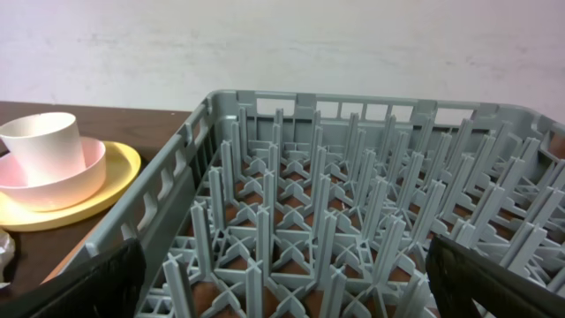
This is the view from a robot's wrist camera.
Is the yellow plate near (20, 220) leftward or rightward of the gripper?
(a) right
(b) left
(b) left
The gripper tips — how far from the small white cup near (40, 136)?
(a) 35 cm
(b) 12 cm
(c) 21 cm
(d) 7 cm
(a) 35 cm
fingers to the pale pink bowl near (59, 194) how far
(a) 15 cm
(b) 34 cm
(c) 23 cm
(b) 34 cm
